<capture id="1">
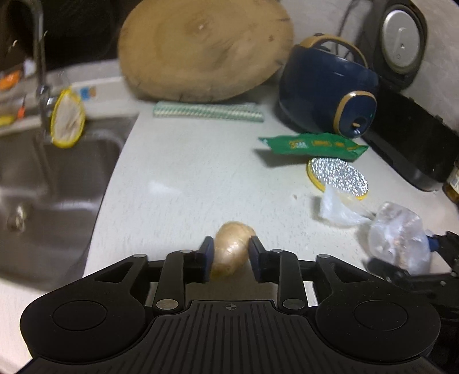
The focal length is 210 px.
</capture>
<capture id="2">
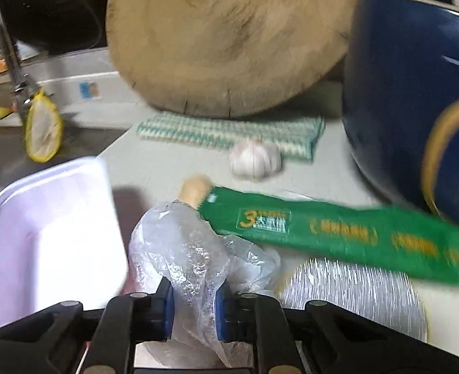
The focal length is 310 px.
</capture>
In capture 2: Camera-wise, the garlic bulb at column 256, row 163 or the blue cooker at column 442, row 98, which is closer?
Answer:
blue cooker
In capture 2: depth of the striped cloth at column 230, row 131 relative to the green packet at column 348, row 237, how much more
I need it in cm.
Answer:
18.6
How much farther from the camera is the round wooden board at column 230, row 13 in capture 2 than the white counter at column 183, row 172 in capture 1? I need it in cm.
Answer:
6.7
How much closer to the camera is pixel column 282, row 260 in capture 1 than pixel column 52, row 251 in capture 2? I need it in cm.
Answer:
15.2
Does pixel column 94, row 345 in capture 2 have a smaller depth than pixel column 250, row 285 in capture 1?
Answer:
yep
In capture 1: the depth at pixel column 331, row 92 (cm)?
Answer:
32.3
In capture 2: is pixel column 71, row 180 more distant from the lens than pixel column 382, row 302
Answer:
yep
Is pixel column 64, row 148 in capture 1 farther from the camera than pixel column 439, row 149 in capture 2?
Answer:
yep
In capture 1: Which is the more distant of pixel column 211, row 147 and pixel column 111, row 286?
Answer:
pixel column 211, row 147
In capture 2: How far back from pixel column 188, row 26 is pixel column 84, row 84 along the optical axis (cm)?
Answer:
17.6
